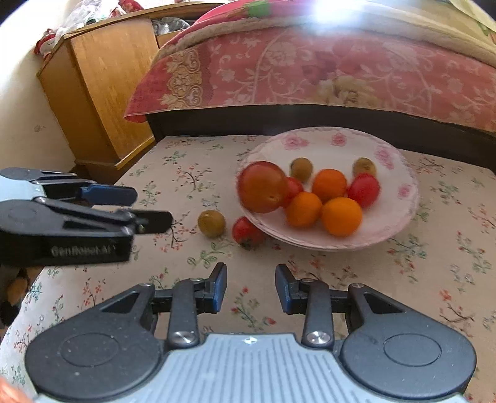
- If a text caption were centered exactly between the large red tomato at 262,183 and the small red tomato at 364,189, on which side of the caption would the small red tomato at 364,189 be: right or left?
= right
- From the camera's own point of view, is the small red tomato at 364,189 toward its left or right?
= right
